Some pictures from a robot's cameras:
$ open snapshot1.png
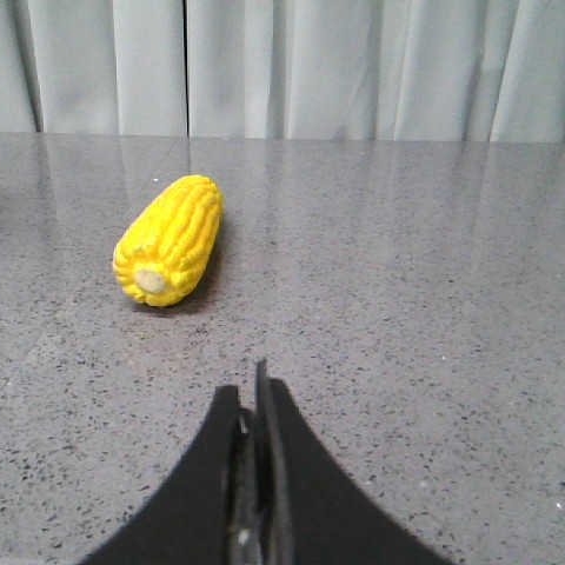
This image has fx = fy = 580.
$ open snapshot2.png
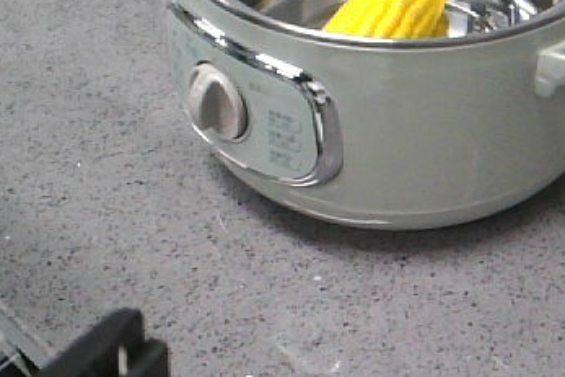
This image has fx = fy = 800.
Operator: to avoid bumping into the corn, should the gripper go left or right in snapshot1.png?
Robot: Right
